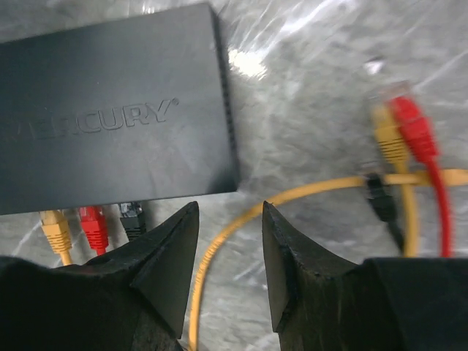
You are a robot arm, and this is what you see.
Q1. Where should a robot be, right or left of the yellow plug near (55, 228), to push it away from the side edge of the picture it's nearest?
1) right
2) left
A1. 2

Q2. To approach the red plug near (93, 224) from its side facing away from the gripper, should you come in from the right or left, in the camera's view?
1) right
2) left
A2. 2

Q3. A person stands in front of the camera, facing it. Which of their hands, left or right, is farther from the red plug near (93, 224)?
1) left
2) right
A3. 1

